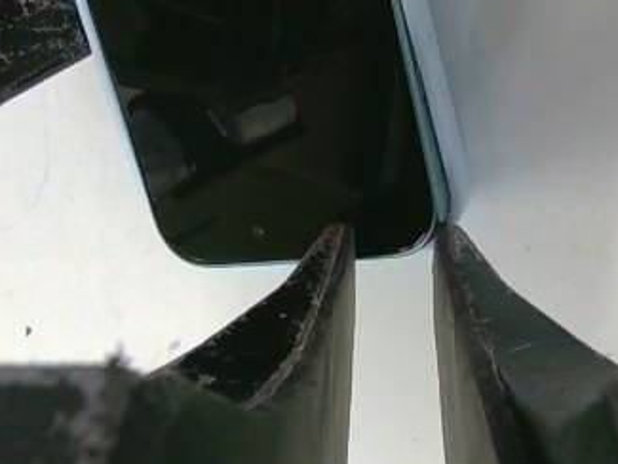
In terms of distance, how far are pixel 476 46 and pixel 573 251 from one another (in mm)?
47

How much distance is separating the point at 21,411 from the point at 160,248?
0.17 metres

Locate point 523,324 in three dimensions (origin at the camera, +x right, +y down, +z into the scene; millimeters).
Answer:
(27, 12, 92)

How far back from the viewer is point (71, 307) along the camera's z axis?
227mm

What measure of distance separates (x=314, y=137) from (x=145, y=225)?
68mm

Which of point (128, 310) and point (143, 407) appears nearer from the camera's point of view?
point (143, 407)

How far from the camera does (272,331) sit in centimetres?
9.3

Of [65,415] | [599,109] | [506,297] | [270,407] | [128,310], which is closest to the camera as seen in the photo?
[65,415]

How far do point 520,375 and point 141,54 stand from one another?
0.12 metres

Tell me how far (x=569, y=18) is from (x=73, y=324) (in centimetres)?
16.5

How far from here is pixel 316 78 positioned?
147mm

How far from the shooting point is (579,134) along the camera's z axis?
0.14m

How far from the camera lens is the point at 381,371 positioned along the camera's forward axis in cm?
18.6

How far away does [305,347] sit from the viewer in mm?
88

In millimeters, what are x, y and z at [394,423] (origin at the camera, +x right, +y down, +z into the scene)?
(22, 47, 190)

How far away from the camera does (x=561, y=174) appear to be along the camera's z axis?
145 mm

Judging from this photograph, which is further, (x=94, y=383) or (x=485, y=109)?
(x=485, y=109)

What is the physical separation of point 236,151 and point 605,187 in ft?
0.25

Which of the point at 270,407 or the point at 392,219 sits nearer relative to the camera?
the point at 270,407

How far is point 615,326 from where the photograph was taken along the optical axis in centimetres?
15.3

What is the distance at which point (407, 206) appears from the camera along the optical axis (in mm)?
150

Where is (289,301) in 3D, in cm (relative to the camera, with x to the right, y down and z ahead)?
(-0.2, 0.9, 10.4)

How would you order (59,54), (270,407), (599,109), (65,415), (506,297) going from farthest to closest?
(59,54), (599,109), (506,297), (270,407), (65,415)
